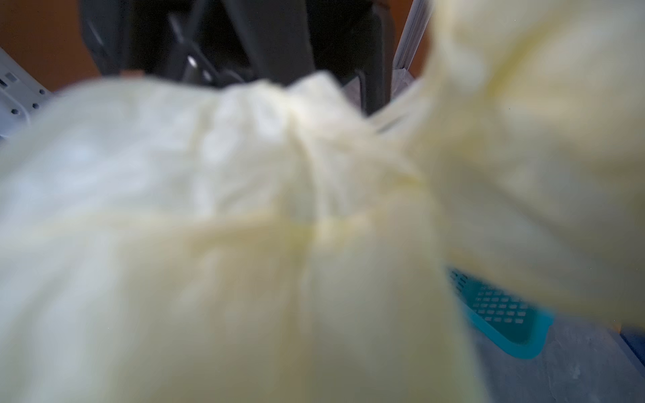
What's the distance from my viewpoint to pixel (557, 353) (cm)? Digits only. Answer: 34.7
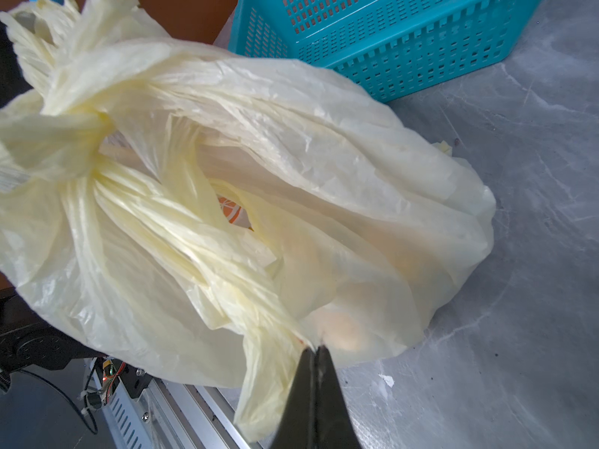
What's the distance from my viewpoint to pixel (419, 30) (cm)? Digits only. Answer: 21.7
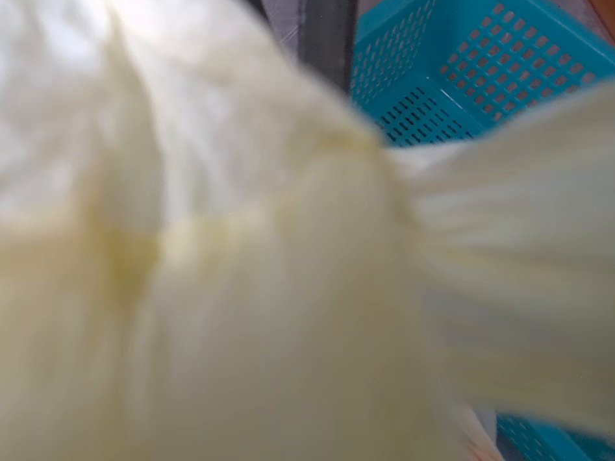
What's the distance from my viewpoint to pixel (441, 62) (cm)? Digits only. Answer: 47.3
